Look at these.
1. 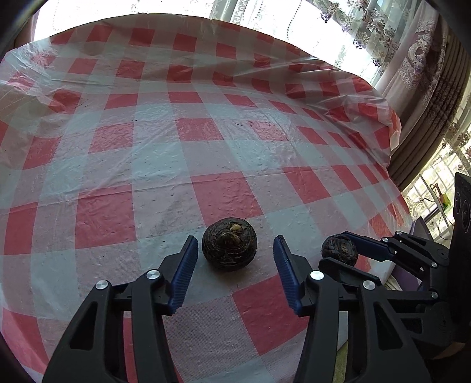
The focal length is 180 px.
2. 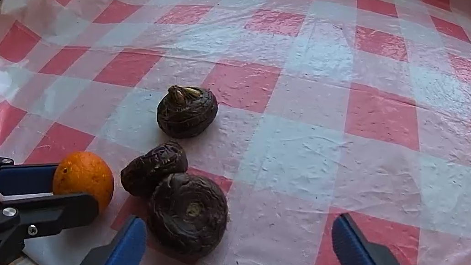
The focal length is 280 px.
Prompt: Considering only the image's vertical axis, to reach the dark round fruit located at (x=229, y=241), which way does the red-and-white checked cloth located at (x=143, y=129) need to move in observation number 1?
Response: Down.

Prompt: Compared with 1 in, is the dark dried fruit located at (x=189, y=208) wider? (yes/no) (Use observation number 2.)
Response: Yes.

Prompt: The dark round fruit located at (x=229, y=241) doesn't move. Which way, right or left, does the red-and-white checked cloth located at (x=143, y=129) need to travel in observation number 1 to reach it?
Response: Right.

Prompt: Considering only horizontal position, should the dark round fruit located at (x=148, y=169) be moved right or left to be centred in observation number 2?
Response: Right.

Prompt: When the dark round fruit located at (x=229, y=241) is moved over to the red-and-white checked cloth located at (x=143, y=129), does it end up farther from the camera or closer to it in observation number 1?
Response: Farther.

